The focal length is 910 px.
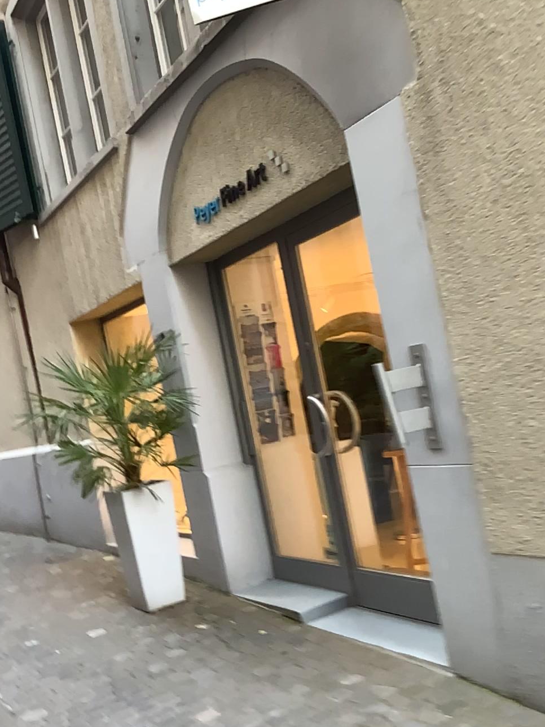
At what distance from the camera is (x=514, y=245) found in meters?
2.90

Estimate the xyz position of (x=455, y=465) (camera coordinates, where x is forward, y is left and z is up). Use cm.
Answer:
(336, -67, -38)

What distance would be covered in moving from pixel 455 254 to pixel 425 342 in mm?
372

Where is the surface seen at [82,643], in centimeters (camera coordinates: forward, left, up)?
(472, 99, -147)

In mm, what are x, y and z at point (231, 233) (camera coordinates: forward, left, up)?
(4550, 208, 651)

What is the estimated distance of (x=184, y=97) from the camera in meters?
4.83

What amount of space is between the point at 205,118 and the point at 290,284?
101cm

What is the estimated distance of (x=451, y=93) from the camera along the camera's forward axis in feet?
9.99

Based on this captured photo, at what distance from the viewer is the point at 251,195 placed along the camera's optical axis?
438cm

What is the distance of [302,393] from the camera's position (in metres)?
4.71

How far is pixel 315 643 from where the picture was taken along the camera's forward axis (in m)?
4.17

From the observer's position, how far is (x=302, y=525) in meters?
4.96

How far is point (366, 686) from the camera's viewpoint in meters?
3.55

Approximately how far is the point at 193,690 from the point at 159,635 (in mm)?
918

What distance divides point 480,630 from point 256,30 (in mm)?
2724

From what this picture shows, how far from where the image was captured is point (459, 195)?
10.1 ft
